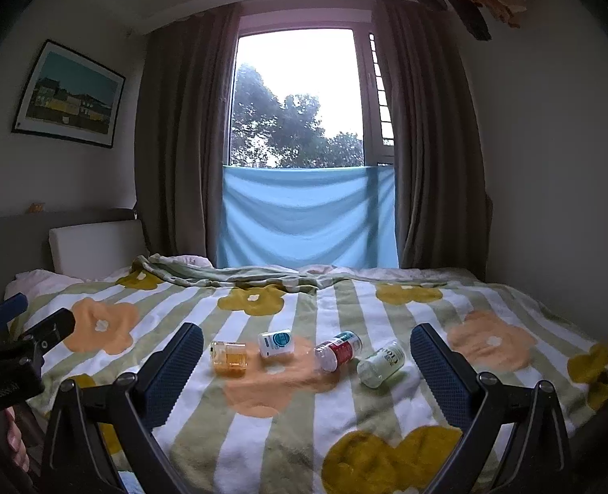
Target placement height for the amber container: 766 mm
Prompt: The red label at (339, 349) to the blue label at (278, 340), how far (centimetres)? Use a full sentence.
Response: Measured point to point, the red label at (339, 349) and the blue label at (278, 340) are 14.5cm apart.

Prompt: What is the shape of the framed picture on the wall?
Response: Rectangular.

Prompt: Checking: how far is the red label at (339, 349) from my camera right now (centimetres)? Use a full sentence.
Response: From where the picture was taken, the red label at (339, 349) is about 48.4cm away.

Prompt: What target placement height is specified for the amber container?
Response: The specified target placement height is 766 mm.

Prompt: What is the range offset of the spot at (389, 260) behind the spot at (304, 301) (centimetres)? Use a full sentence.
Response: The depth gap between the spot at (304, 301) and the farther spot at (389, 260) is 58.1cm.

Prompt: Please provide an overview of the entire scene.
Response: The photo shows a bedroom with a bed covered in a striped, floral bedspread, on which several small containers are lying. Behind the bed is a window with dark curtains drawn to the sides and a light blue cloth across its lower part. Black gripper jaws are visible in the foreground, and a framed picture hangs on the wall at the left.

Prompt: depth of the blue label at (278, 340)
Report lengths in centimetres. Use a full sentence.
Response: Looking through the camera, the blue label at (278, 340) is about 54.0cm away.

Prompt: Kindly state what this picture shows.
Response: The picture shows a robotic gripper positioned before a bed on which several small containers rest, with a curtained window in the background.

